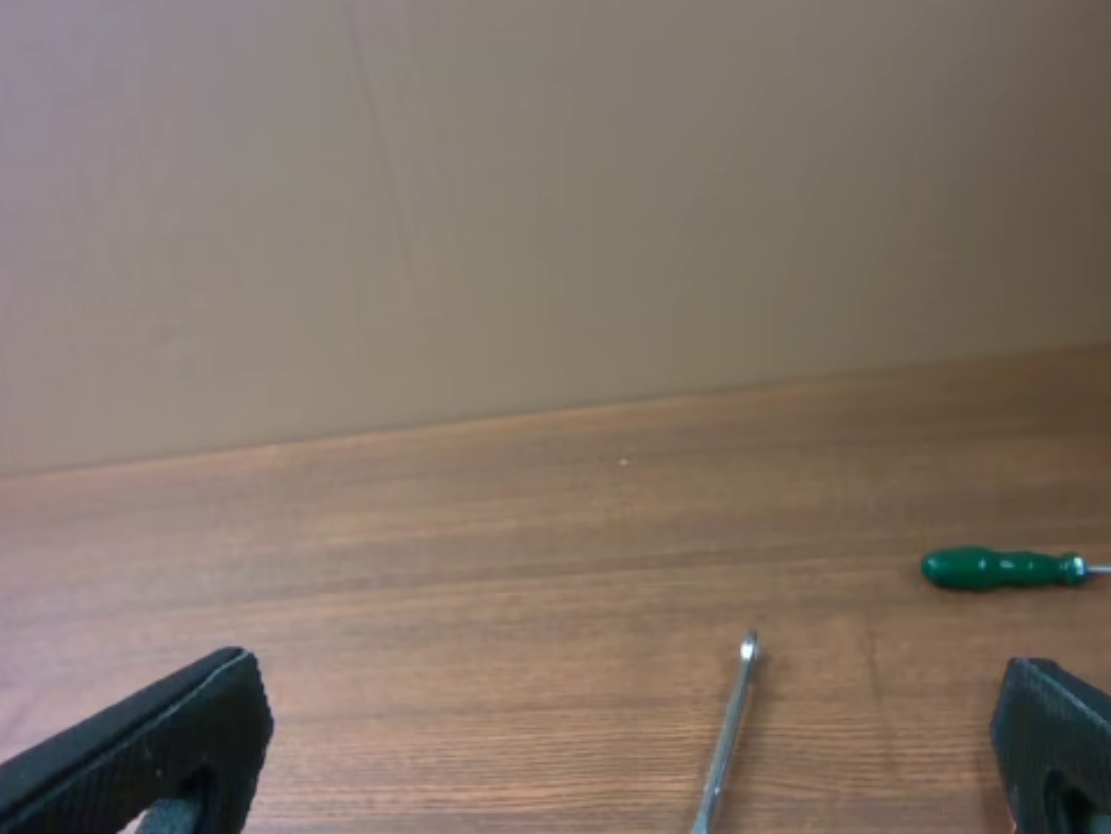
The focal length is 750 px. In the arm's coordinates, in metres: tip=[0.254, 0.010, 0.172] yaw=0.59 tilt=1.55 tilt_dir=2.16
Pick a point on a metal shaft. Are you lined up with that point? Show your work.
Metal shaft: pixel (753, 638)
Where the gripper would land if lowered vertically: below the image
Gap right in the image ≈ 0.030 m
Gap up in the image ≈ 0.211 m
Image right, in the arm's axes = (cos(yaw), sin(yaw)) = (cos(0.59), sin(0.59)) = (0.831, 0.556)
Image up, in the arm's axes = (-sin(yaw), cos(yaw)) = (-0.556, 0.831)
Move = gap right × image right + gap up × image up = 0.030 × (0.831, 0.556) + 0.211 × (-0.556, 0.831) = (-0.092, 0.192) m
New position = tip + move = (0.254, 0.010) + (-0.092, 0.192) = (0.162, 0.202) m
Distance to move = √((-0.092)² + 0.192²) = 0.213 m
Lined up (within 0.02 m)? 0.213 ≥ 0.02, so no
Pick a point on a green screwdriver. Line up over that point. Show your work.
Green screwdriver: pixel (968, 568)
Where the gripper would land if lowered vertically: below the image
Gap right in the image ≈ 0.139 m
Gap up in the image ≈ 0.232 m
Image right, in the arm's axes = (cos(yaw), sin(yaw)) = (cos(0.59), sin(0.59)) = (0.831, 0.556)
Image up, in the arm's axes = (-sin(yaw), cos(yaw)) = (-0.556, 0.831)
Move = gap right × image right + gap up × image up = 0.139 × (0.831, 0.556) + 0.232 × (-0.556, 0.831) = (-0.013, 0.270) m
New position = tip + move = (0.254, 0.010) + (-0.013, 0.270) = (0.241, 0.280) m
Distance to move = √((-0.013)² + 0.270²) = 0.270 m
Already lined up (within 0.02 m)? 0.270 ≥ 0.02, so no
